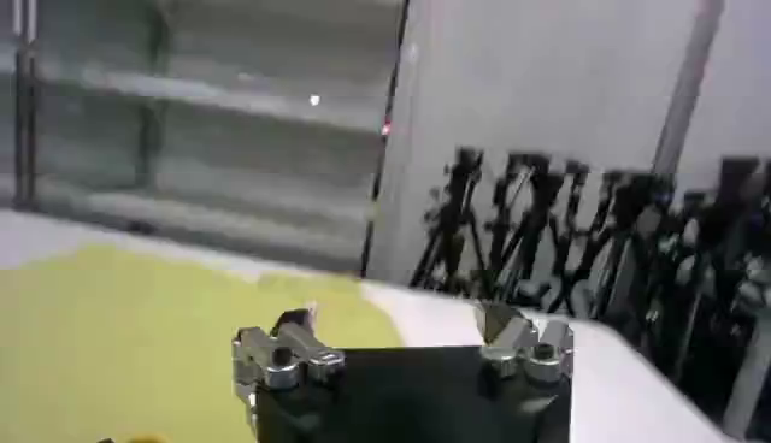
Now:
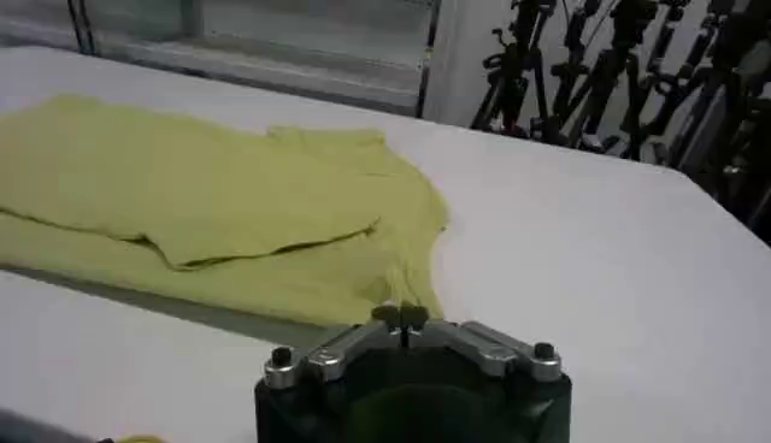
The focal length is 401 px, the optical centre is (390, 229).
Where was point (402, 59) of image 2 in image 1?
[346, 211]
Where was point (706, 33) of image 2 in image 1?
[606, 196]
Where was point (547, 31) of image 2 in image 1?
[477, 193]
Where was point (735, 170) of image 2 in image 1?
[655, 314]
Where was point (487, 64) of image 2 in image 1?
[427, 218]
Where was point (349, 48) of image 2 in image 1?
[298, 202]
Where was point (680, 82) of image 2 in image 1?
[593, 235]
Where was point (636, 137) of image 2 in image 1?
[567, 281]
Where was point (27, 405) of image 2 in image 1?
out of view
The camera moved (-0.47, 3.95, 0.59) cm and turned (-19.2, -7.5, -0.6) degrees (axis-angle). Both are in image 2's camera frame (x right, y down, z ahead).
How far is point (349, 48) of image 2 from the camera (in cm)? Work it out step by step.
In image 1: (298, 202)
Lens distortion: small
Without the rotation = (298, 202) rotated by (19.2, 7.5, 0.6) degrees = (348, 60)
Shift in y = 60 - 48 = 12 px
Pixels from centre = 60 - 229 = -169 px
Depth = (focal length · move down - pixels from centre · move ahead) / shift = (401 · 3.95 - (-169) · 0.59) / 12 = (1583.95 - (-99.71)) / 12 = 1683.66 / 12 = 140.3 cm
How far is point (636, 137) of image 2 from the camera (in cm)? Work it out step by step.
In image 1: (567, 281)
Lens distortion: small
Without the rotation = (567, 281) rotated by (19.2, 7.5, 0.6) degrees = (637, 146)
Shift in y = 146 - 137 = 9 px, too small to triangulate
Depth by eye ≈ 121.5 cm
